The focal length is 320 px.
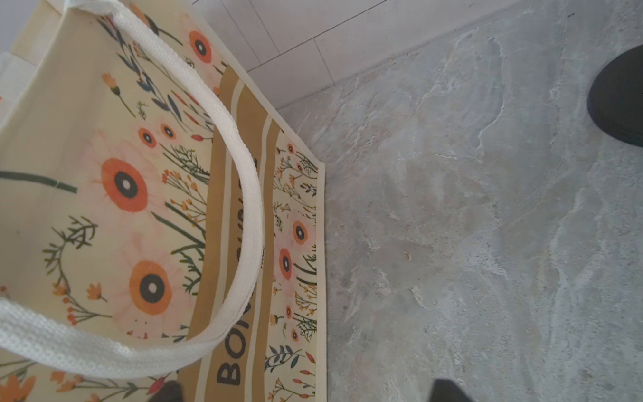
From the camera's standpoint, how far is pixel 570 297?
28.0 centimetres

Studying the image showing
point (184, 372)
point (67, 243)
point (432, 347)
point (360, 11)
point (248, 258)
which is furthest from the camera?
point (360, 11)

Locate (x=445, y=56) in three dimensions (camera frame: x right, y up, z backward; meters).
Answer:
(0.175, 0.190, -0.465)

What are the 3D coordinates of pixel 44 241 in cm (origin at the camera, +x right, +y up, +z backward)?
(-12.7, -1.7, -14.0)

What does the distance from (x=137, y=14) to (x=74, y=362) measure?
0.208m

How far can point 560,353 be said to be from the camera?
267 millimetres

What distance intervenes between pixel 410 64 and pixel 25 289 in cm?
49.5

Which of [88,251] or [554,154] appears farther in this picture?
[554,154]

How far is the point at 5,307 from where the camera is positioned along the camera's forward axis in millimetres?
112

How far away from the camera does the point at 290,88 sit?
1.846 ft

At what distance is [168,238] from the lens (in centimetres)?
20.0

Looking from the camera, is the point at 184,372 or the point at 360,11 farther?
the point at 360,11

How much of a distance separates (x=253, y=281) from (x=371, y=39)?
426 millimetres

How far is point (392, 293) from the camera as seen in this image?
344mm

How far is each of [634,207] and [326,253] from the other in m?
0.293

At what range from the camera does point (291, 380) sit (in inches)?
11.07

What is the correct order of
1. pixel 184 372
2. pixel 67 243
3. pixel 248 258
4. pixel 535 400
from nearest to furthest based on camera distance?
pixel 67 243
pixel 184 372
pixel 248 258
pixel 535 400

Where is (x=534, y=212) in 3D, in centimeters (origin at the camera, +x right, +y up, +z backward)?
(20.7, -1.1, -32.1)

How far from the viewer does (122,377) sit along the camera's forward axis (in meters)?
0.132

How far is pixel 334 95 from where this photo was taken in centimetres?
53.3

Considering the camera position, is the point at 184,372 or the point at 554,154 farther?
the point at 554,154

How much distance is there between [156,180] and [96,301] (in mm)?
77

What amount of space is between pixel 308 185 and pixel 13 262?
0.973 feet
